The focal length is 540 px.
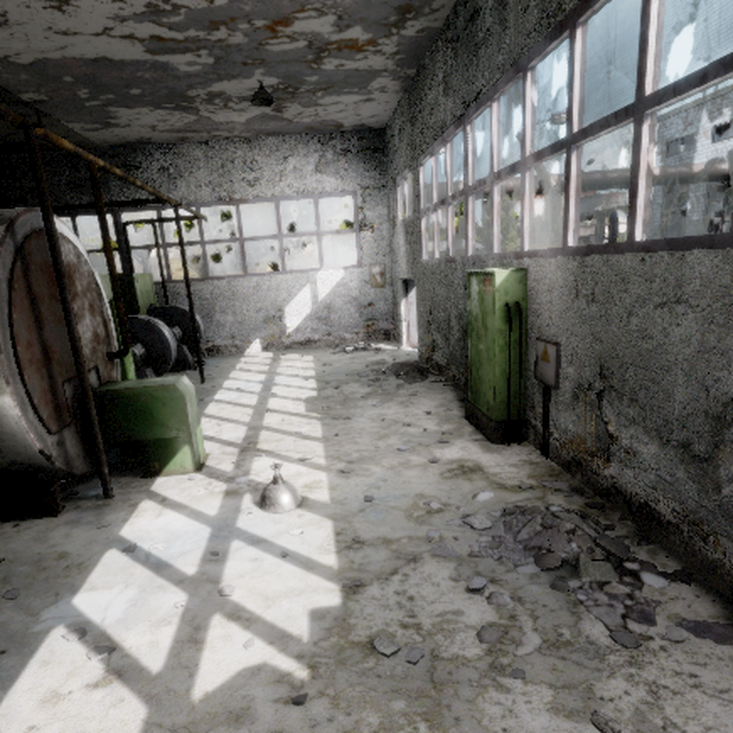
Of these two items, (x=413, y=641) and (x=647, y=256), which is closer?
(x=413, y=641)

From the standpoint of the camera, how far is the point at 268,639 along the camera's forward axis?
3903 mm

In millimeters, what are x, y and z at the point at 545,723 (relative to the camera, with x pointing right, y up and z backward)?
(1059, -2133, -3038)

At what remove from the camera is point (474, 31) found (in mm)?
9253

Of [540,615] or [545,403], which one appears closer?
[540,615]

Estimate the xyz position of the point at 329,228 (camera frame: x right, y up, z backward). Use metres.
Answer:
(-1.81, 6.26, -25.92)

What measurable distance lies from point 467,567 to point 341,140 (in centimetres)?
1658

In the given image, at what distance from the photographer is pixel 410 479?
687cm

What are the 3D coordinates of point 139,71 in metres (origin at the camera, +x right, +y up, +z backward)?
(-4.77, 6.05, -11.77)

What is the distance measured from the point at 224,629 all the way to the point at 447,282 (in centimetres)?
920

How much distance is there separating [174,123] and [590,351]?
1416 cm

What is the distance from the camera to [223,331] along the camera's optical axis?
62.5ft

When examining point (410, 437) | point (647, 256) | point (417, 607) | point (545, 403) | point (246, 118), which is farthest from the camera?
point (246, 118)

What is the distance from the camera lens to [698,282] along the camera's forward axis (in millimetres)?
4412

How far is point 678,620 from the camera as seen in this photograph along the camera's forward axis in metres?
3.90

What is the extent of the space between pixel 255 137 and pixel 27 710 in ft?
58.3

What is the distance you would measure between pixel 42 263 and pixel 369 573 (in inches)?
222

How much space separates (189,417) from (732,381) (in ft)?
20.7

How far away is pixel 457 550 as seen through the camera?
5062 mm

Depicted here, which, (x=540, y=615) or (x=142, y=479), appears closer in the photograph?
(x=540, y=615)

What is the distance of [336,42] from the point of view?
11.4 metres

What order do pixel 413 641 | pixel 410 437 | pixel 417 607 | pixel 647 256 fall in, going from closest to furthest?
pixel 413 641 < pixel 417 607 < pixel 647 256 < pixel 410 437

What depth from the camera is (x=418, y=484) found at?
6.69 m
